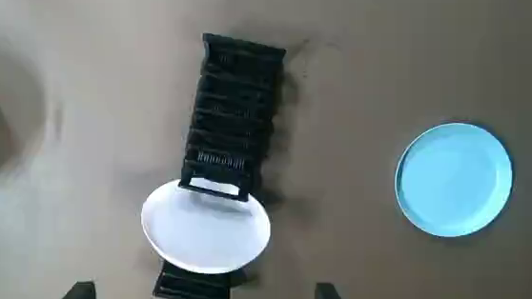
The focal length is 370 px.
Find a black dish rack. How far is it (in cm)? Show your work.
Location: (236, 102)
Edge pixels: (222, 183), (245, 41)
Size in pixels = √((245 − 222)² + (183 − 41)²) = 144 px
Physical size ≈ 21.6 cm
Depth = focal length × physical size ÷ size in pixels = 370 × 21.6 ÷ 144 = 55.5 cm
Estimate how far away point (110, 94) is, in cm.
60.4
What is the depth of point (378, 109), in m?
0.592
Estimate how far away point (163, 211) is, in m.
0.541
